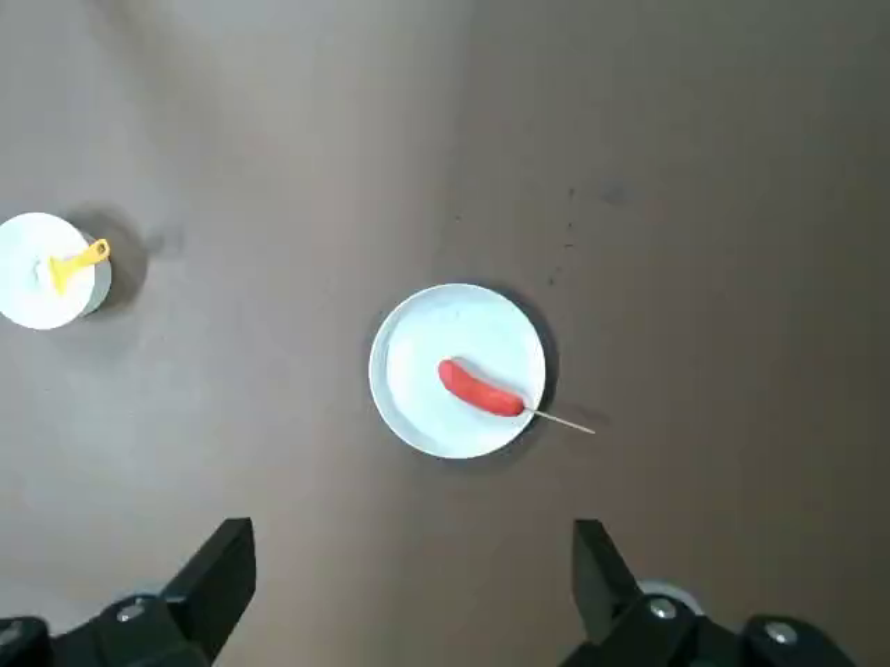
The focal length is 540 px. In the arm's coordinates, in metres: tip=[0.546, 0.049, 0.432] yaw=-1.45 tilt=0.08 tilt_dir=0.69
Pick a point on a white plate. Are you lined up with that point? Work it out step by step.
White plate: at (470, 323)
Going straight down, the gripper lands at: (457, 370)
Error right in the image ≈ 0.014 m
Error up in the image ≈ 0.048 m
Image right, in the arm's axes = (cos(yaw), sin(yaw)) = (cos(-1.45), sin(-1.45)) = (0.121, -0.993)
Image up, in the arm's axes = (-sin(yaw), cos(yaw)) = (0.993, 0.121)
Move = error right × image right + error up × image up = 0.014 × (0.121, -0.993) + 0.048 × (0.993, 0.121) = (0.049, -0.008) m
Target = tip + move = (0.546, 0.049) + (0.049, -0.008) = (0.595, 0.041) m
Distance to move = √(0.049² + (-0.008)²) = 0.050 m
Lined up (within 0.02 m)? 0.050 ≥ 0.02, so no
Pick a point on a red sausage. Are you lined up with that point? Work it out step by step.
Red sausage: at (467, 388)
Going straight down, the gripper lands at: (457, 370)
Error right in the image ≈ 0.011 m
Error up in the image ≈ -0.018 m
Image right, in the arm's axes = (cos(yaw), sin(yaw)) = (cos(-1.45), sin(-1.45)) = (0.121, -0.993)
Image up, in the arm's axes = (-sin(yaw), cos(yaw)) = (0.993, 0.121)
Move = error right × image right + error up × image up = 0.011 × (0.121, -0.993) + (-0.018) × (0.993, 0.121) = (-0.017, -0.013) m
Target = tip + move = (0.546, 0.049) + (-0.017, -0.013) = (0.529, 0.036) m
Distance to move = √((-0.017)² + (-0.013)²) = 0.021 m
Lined up (within 0.02 m)? 0.021 ≥ 0.02, so no
